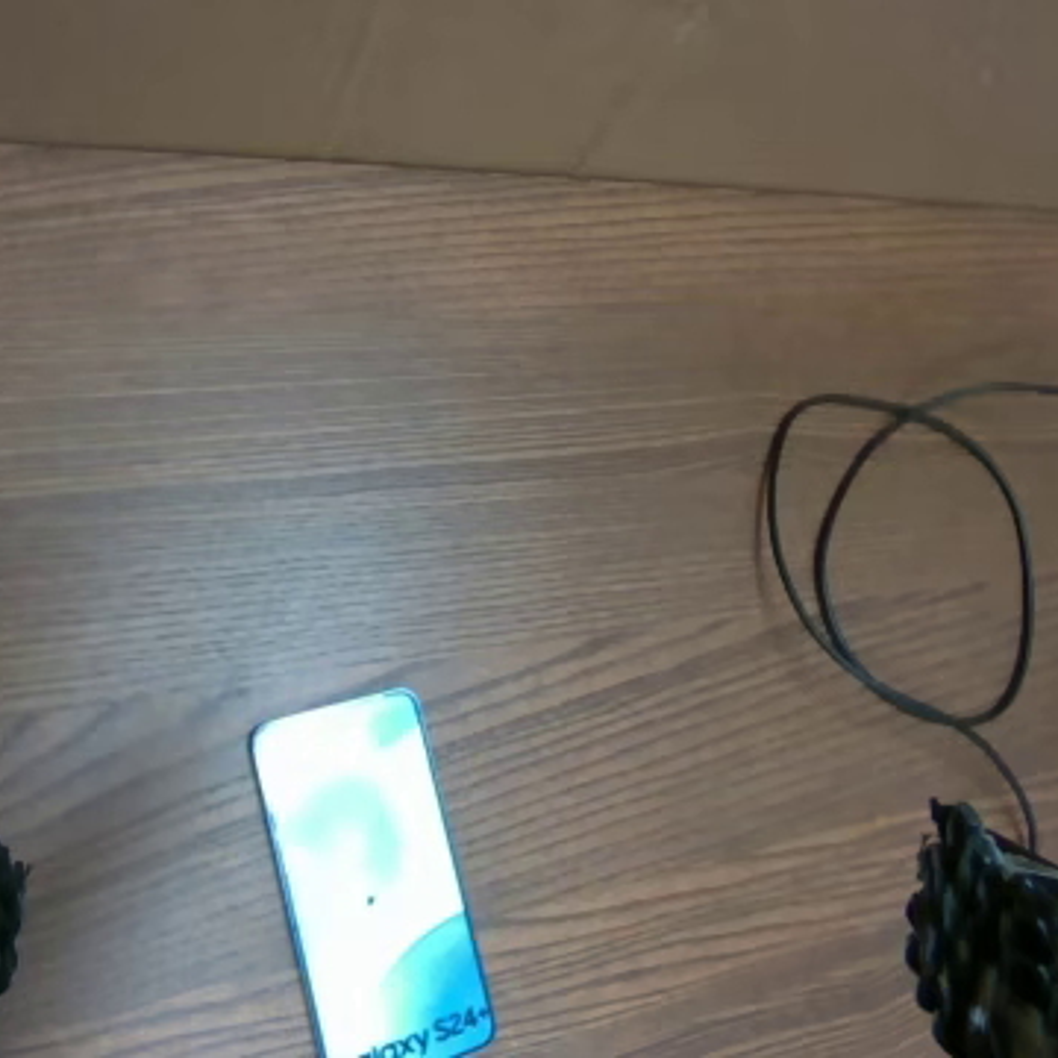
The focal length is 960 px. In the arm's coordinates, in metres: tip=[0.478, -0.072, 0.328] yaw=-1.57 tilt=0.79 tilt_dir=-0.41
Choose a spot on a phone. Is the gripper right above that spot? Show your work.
Phone: pixel (345, 762)
Going straight down, the gripper lands at: (170, 793)
Offset right in the picture ≈ 0.071 m
Offset up in the picture ≈ 0.014 m
Picture right, in the arm's axes = (cos(yaw), sin(yaw)) = (cos(-1.57), sin(-1.57)) = (0.001, -1.000)
Picture up, in the arm's axes = (-sin(yaw), cos(yaw)) = (1.000, 0.001)
Move = offset right × picture right + offset up × picture up = 0.071 × (0.001, -1.000) + 0.014 × (1.000, 0.001) = (0.014, -0.071) m
Goal = tip + move = (0.478, -0.072) + (0.014, -0.071) = (0.492, -0.143) m
Length of the move = √(0.014² + (-0.071)²) = 0.072 m
Lined up (within 0.02 m)? 0.072 ≥ 0.02, so no
